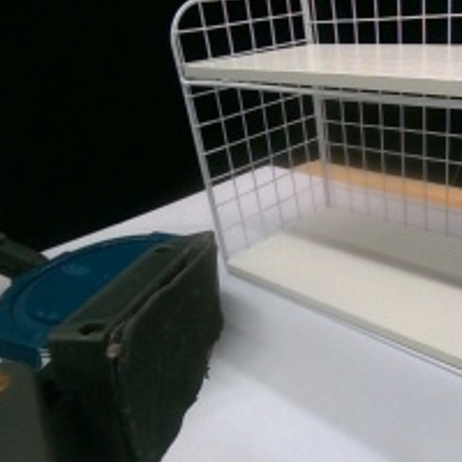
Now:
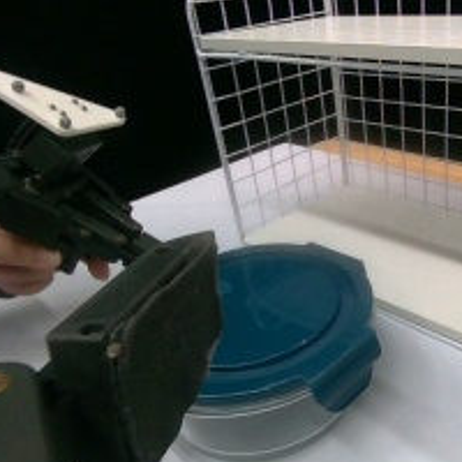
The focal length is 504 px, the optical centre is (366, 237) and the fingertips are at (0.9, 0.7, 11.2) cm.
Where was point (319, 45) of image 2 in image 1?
[300, 74]
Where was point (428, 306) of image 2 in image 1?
[407, 324]
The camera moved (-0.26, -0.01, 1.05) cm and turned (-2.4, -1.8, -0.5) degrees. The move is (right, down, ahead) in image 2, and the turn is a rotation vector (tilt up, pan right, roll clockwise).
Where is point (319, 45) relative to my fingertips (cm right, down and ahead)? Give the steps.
Match in image 1: (300, 74)
Lens distortion: small
Corrected for the turn = (300, 74) rotated by (2.4, 1.8, 0.5) degrees = (317, 50)
Disparity in y = 50 − 45 = 5 px, too small to triangulate
Depth ≈ 32.1 cm
Right of the camera = (x − centre x) × depth / focal length = (319 − 366) × 32.1 / 504 = -3.0 cm
Down from the camera = (y − centre y) × depth / focal length = (45 − 237) × 32.1 / 504 = -12.2 cm
From the fingertips = (right, down, depth) − fingertips = (-3.0, -12.2, 32.1) − (0.9, 0.7, 11.2) = (-3.9, -12.9, 20.9) cm
Between the fingers? no
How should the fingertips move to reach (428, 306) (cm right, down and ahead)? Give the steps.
Match in image 1: (407, 324)
Lens distortion: small
Corrected for the turn = (407, 324) rotated by (2.4, 1.8, 0.5) degrees = (422, 303)
Disparity in x = 422 − 428 = -6 px, too small to triangulate
Depth ≈ 37.3 cm
Right of the camera = (x − centre x) × depth / focal length = (428 − 366) × 37.3 / 504 = 4.6 cm
Down from the camera = (y − centre y) × depth / focal length = (306 − 237) × 37.3 / 504 = 5.1 cm
From the fingertips = (right, down, depth) − fingertips = (4.6, 5.1, 37.3) − (0.9, 0.7, 11.2) = (3.7, 4.4, 26.1) cm
Between the fingers? no
